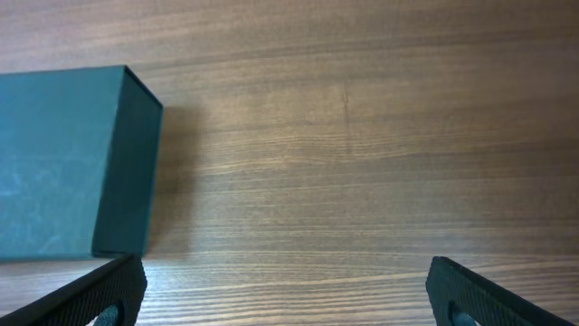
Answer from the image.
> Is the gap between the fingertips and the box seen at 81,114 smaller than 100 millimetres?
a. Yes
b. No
b. No
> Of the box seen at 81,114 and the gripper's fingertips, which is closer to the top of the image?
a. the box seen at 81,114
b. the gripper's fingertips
a. the box seen at 81,114
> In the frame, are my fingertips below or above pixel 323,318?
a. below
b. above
b. above
